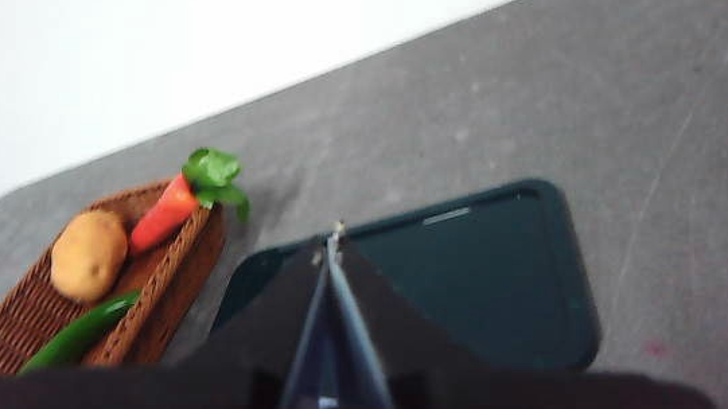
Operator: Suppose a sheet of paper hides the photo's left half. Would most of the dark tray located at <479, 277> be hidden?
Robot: no
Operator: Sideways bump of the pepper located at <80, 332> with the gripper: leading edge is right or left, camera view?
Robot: left
